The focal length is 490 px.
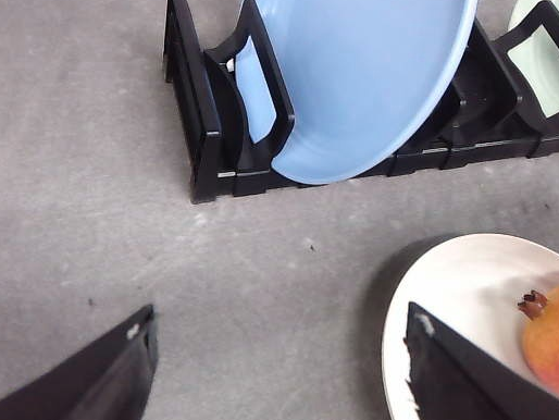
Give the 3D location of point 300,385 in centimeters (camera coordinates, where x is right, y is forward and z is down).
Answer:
(1.3, 30.3, 10.7)

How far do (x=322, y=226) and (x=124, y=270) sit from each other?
14.0cm

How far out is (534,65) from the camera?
1.471 ft

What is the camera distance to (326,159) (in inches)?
12.60

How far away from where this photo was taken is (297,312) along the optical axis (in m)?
0.32

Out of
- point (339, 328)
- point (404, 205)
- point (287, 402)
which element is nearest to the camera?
point (287, 402)

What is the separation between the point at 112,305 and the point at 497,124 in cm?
30.6

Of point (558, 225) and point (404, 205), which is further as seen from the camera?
point (558, 225)

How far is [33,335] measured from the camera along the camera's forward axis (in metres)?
0.28

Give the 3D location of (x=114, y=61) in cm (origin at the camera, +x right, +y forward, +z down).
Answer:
(-12.8, 38.3, -11.5)

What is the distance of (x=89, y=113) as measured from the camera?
35.6cm

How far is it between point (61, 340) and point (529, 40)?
447 millimetres

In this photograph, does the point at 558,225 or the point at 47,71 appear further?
the point at 558,225

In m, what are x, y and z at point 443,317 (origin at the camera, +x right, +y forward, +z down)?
(0.112, 0.341, 0.074)

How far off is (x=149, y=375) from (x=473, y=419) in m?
0.07

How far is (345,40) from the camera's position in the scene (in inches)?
12.69

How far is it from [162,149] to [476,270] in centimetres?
24.3

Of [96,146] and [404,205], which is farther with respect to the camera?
[404,205]

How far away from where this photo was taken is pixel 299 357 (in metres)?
0.31

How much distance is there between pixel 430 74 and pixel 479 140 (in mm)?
175

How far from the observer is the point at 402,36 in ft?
0.92

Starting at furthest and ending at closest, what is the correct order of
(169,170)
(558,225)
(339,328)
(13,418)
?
(558,225) → (169,170) → (339,328) → (13,418)

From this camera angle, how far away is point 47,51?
1.221ft
